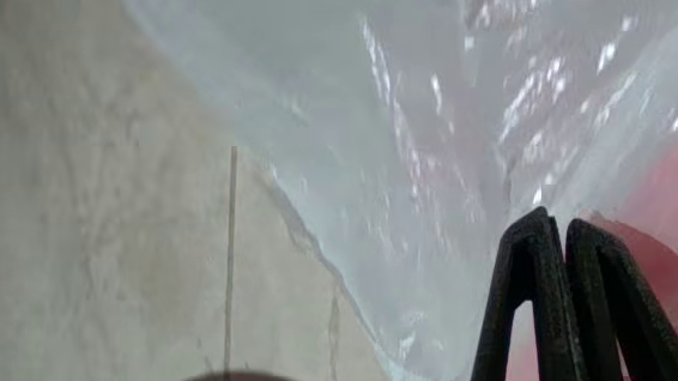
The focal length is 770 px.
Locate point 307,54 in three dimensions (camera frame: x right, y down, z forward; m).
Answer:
(-0.010, -0.048, 0.291)

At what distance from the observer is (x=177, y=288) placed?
412 millimetres

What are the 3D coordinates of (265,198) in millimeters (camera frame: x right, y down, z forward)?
(-33, 5, 378)

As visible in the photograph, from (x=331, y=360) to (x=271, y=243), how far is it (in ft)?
0.216

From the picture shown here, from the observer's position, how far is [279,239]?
0.368 metres

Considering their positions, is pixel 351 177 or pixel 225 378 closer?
pixel 351 177

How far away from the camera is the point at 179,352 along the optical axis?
40.4 centimetres

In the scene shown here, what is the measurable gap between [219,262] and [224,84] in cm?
10.9

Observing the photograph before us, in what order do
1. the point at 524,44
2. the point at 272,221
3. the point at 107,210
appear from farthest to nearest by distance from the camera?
1. the point at 107,210
2. the point at 272,221
3. the point at 524,44

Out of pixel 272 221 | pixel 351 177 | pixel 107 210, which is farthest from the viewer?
pixel 107 210

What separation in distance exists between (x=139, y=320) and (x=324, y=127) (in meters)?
0.192

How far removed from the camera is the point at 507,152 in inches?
9.39

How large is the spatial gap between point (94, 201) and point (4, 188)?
9.9 centimetres

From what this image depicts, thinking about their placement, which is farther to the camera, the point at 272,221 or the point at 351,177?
the point at 272,221

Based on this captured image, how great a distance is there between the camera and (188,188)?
416 millimetres

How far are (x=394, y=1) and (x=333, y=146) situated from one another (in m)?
0.057

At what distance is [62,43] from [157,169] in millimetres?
128

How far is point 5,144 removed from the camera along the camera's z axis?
54.5 centimetres

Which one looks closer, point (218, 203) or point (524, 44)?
point (524, 44)

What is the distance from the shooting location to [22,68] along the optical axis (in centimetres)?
54.2

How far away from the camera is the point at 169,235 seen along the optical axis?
1.383ft

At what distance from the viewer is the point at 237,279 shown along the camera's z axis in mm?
383

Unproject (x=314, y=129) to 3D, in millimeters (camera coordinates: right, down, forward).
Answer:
(-8, -22, 295)
